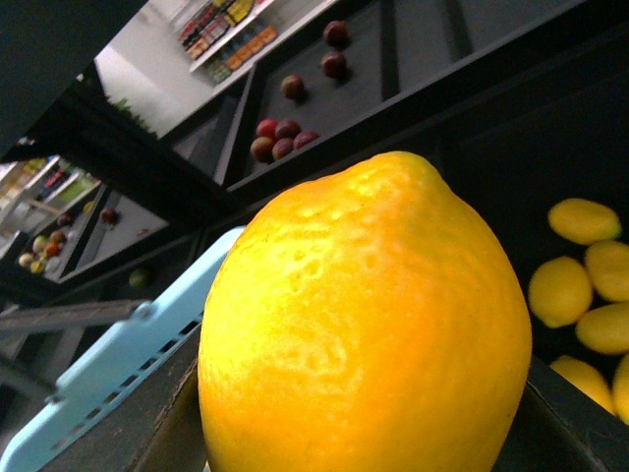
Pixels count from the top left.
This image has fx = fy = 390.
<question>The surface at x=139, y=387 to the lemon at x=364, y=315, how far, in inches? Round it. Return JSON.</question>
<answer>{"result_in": 2}</answer>
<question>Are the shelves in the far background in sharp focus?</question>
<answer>No, the shelves in the far background look blurry.</answer>
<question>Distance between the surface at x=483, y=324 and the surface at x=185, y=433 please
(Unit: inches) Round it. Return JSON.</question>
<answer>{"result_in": 2}</answer>
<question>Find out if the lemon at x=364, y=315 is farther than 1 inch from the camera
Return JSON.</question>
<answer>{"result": true}</answer>
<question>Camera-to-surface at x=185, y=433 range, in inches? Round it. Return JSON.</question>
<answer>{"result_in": 3}</answer>
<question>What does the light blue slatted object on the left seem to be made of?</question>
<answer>It seems to be made of smooth plastic.</answer>
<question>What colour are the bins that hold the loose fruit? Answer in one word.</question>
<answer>Black</answer>
